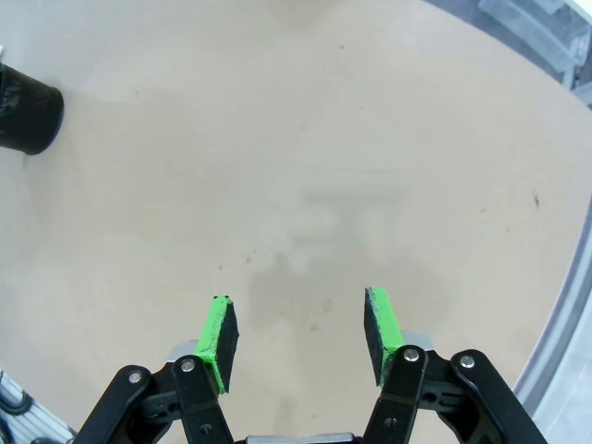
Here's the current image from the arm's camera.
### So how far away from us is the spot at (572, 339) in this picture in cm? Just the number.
23.9

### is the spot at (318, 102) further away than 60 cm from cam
no

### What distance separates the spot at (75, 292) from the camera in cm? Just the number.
27.6

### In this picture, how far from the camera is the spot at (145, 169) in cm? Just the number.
27.4

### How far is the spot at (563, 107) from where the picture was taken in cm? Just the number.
25.7

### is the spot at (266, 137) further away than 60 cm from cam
no

